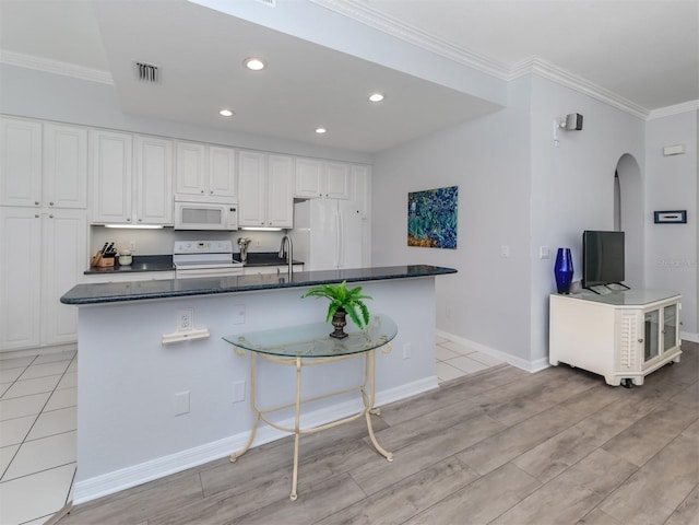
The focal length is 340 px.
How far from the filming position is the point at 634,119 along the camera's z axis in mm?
4266

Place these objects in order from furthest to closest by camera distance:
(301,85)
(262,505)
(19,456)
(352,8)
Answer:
(301,85) > (352,8) > (19,456) > (262,505)

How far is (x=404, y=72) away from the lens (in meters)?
2.75

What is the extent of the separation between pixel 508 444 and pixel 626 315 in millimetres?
1712

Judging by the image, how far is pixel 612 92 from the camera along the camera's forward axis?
3809mm

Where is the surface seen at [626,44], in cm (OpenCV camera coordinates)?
(235, -185, 289)

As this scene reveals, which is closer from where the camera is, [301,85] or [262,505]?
[262,505]

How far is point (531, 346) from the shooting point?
3.30 meters

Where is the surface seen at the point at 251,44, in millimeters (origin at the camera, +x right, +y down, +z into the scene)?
(-674, -1503, 2348)

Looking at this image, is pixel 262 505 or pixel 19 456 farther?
pixel 19 456

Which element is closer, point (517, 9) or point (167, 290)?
point (167, 290)

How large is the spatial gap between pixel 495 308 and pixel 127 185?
169 inches

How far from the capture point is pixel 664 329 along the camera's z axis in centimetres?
320

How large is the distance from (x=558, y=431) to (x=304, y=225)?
356 cm

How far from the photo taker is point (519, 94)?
10.8ft

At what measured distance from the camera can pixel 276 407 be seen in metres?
2.16

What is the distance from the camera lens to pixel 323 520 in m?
1.54

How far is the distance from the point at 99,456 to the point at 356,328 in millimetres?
1508

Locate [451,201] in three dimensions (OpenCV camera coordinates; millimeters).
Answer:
(1217, -722, 4055)

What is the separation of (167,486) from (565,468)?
2.14 m

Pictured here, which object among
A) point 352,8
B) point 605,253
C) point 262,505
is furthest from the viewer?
point 605,253

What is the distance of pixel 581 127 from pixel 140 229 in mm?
5046

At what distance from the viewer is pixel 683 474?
6.06 ft
